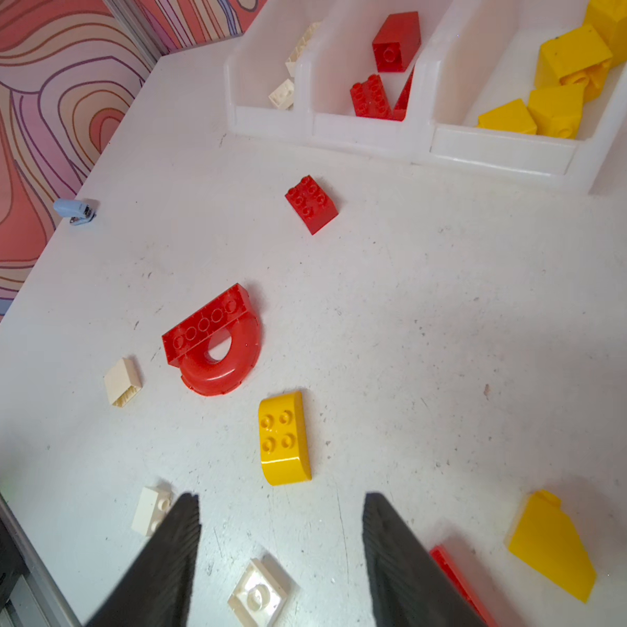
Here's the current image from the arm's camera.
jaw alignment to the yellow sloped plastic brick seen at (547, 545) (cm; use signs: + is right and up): 13.0, -8.1
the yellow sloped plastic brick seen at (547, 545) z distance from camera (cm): 16.9
